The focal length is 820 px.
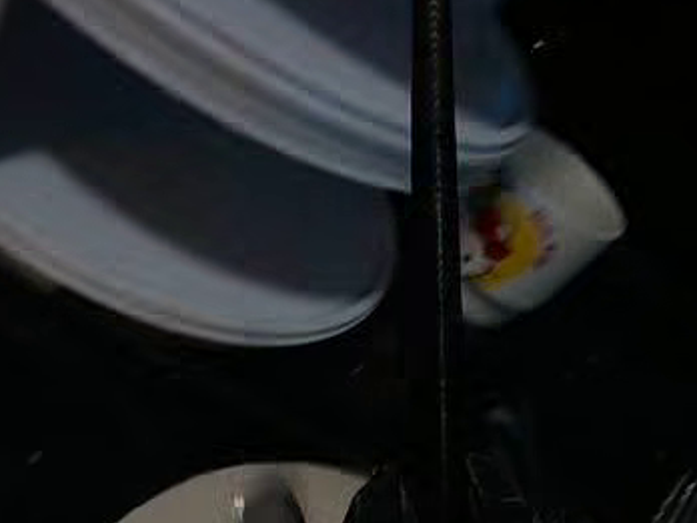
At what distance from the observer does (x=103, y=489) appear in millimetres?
270

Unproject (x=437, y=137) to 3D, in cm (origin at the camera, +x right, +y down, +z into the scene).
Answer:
(1.2, -1.7, 11.4)

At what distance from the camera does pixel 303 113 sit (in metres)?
0.226

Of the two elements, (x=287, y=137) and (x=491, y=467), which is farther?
(x=287, y=137)

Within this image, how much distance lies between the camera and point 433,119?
4.54 inches

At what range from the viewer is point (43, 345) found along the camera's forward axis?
305mm

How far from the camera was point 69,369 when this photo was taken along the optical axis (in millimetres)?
303

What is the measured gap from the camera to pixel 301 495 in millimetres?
272

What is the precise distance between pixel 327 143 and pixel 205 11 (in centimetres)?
4.7

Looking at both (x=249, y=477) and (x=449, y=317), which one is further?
(x=249, y=477)

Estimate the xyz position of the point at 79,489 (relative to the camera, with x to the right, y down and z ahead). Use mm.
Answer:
(-88, 74, 265)

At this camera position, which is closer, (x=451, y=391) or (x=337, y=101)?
(x=451, y=391)

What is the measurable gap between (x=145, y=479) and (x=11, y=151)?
0.120 meters

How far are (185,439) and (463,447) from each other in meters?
0.227

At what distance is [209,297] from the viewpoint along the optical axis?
30.7 cm

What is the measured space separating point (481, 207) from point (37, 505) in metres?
0.225

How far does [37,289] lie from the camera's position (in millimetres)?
320

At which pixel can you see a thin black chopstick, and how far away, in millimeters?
(429, 167), 113 millimeters
